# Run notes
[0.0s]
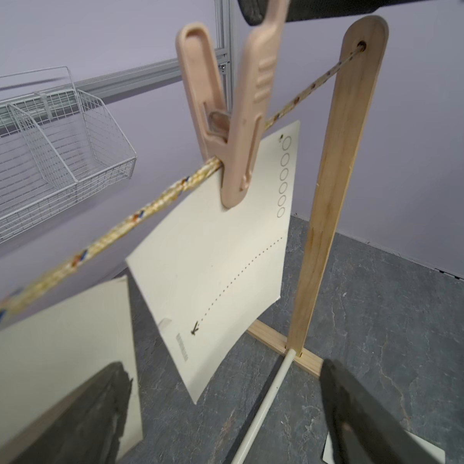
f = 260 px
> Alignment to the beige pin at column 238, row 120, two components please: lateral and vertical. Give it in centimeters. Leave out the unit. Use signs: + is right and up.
(0.6, 7.9)
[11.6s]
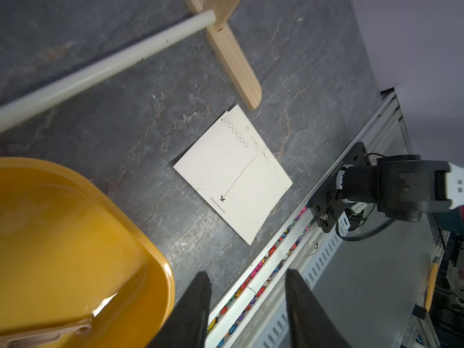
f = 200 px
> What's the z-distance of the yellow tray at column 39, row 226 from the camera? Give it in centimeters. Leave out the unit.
16.3
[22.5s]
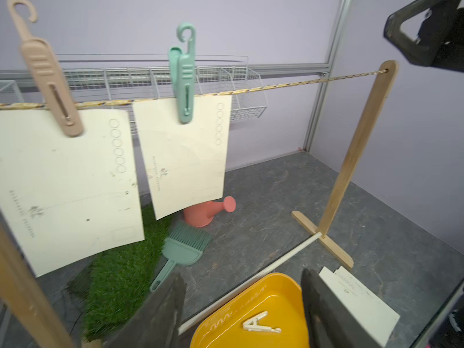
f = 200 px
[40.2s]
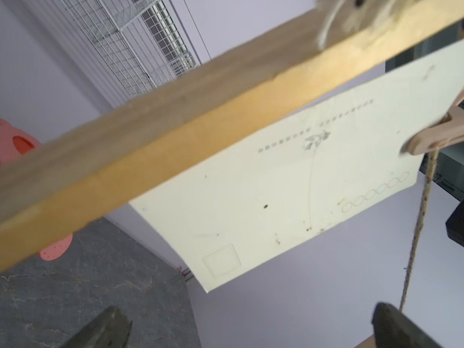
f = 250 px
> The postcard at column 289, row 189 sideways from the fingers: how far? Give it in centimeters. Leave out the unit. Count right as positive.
2.1
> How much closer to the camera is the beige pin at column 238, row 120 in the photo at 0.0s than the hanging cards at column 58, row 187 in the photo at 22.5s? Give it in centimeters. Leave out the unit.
9.0
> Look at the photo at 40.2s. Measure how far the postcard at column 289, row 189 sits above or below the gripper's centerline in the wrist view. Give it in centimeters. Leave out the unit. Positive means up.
3.1
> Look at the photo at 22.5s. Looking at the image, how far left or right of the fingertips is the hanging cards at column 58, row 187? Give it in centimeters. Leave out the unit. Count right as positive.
-16.1
